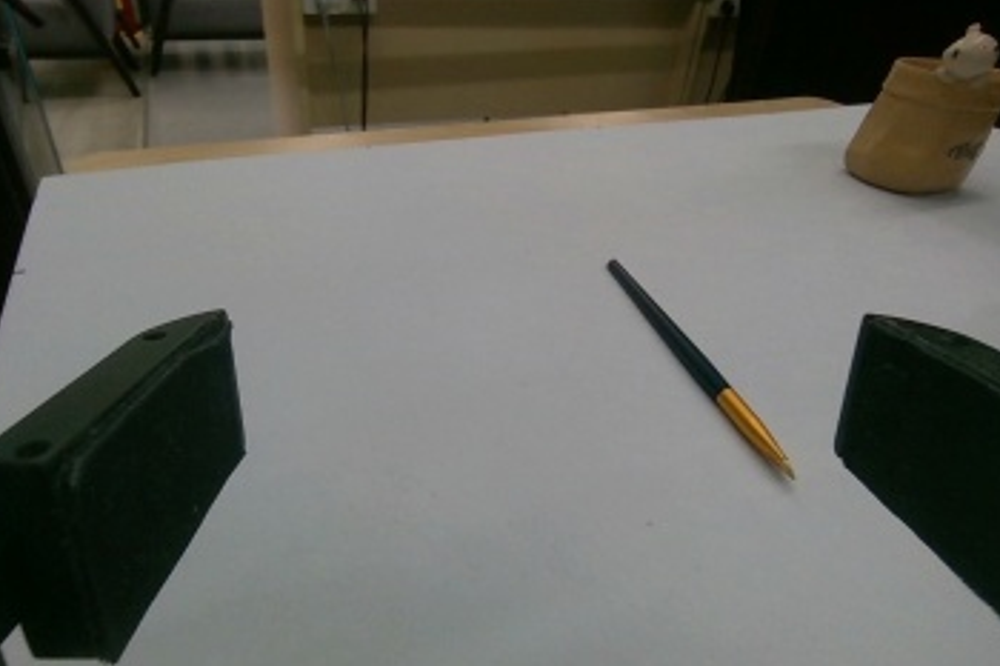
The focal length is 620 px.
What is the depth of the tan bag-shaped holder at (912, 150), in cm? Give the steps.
Physical size ≈ 7.3 cm
Edges: (882, 97), (980, 150)
Size in pixels = √((980 − 882)² + (150 − 97)²) = 111 px
Depth = focal length × physical size / size in pixels = 620 × 7.3 / 111 = 40.8 cm
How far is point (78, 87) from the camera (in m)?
3.069
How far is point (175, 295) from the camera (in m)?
0.276
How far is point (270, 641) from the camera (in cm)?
15.2
